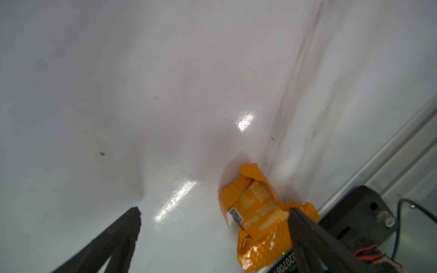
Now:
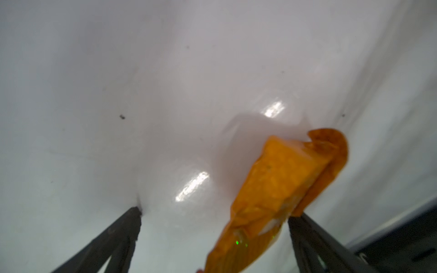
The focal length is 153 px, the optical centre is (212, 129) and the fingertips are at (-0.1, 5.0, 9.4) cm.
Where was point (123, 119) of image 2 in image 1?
[103, 155]
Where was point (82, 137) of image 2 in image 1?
[64, 173]
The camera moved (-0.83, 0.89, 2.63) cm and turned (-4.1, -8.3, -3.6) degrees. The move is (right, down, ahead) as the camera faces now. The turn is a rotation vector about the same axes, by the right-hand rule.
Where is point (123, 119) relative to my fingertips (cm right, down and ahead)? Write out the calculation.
Match in image 1: (103, 155)
Lens distortion: small, but non-square pixels can throw off triangulation
Estimated depth ~ 7.9 cm
Right of the camera = (x - centre x) * depth / focal length = (123 - 212) * 7.9 / 153 = -4.6 cm
Down from the camera = (y - centre y) * depth / focal length = (119 - 129) * 7.9 / 153 = -0.5 cm
Offset = (right, down, depth) - fingertips = (-4.6, -0.5, 7.9) - (-0.1, 5.0, 9.4) = (-4.5, -5.5, -1.5) cm
Is that point where the fingertips would close? no
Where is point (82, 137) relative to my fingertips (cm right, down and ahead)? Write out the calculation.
Match in image 1: (64, 173)
Lens distortion: small
With the camera's turn undone = (64, 173) rotated by (4.1, 8.3, 3.6) degrees = (102, 150)
Disparity in x = 102 - 82 = 20 px
Pixels from centre = 102 - 212 = -110 px
Depth = (focal length * move right - pixels from centre * move ahead) / disparity = (153 * (-0.83) - (-110) * 2.63) / 20 = (-126.99 - (-289.3)) / 20 = 162.31 / 20 = 8.1 cm
Right of the camera = (x - centre x) * depth / focal length = (82 - 212) * 8.1 / 153 = -6.9 cm
Down from the camera = (y - centre y) * depth / focal length = (137 - 129) * 8.1 / 153 = 0.4 cm
Offset = (right, down, depth) - fingertips = (-6.9, 0.4, 8.1) - (-0.1, 5.0, 9.4) = (-6.8, -4.6, -1.3) cm
Is that point where the fingertips would close? no
